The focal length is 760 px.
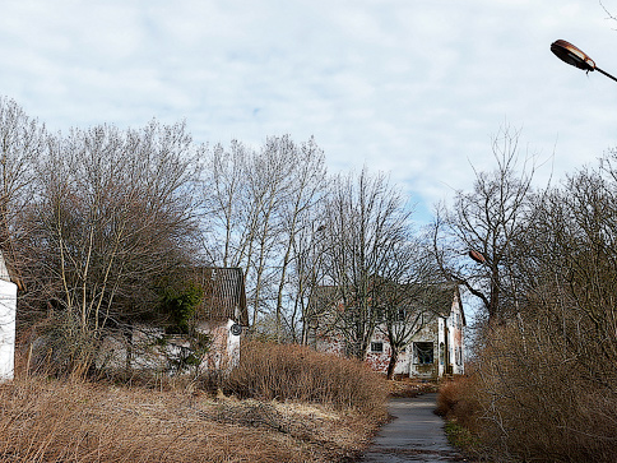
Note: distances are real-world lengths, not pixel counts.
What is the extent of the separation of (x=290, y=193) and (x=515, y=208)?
472 inches

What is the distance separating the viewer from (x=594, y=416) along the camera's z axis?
351 inches

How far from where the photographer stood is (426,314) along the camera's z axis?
4937 centimetres

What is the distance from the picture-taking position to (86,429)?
9312mm

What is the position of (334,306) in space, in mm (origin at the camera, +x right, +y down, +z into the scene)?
(1440, 4323, 44167)

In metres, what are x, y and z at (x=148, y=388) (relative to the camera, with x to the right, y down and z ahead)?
(-5.21, 5.12, 24.43)

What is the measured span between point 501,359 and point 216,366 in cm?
1470

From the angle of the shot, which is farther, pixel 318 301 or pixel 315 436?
pixel 318 301

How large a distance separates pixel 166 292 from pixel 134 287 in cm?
175

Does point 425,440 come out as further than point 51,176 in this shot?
No

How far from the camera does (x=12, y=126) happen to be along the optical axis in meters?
28.3

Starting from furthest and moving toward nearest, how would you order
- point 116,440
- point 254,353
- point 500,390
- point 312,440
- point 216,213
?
point 216,213 → point 254,353 → point 312,440 → point 500,390 → point 116,440

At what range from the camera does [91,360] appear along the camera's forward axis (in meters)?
24.9

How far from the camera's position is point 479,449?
51.5 feet

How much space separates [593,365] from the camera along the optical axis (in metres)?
10.8

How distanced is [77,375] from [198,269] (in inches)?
726

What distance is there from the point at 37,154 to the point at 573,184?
17488 mm

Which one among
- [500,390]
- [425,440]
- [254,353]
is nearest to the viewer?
[500,390]

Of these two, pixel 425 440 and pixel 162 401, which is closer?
pixel 162 401

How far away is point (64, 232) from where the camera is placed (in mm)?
27261

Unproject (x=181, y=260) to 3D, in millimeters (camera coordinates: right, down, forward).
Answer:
(-5147, 1192, 30601)

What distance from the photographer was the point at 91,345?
2529 centimetres

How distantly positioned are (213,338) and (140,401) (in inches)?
491
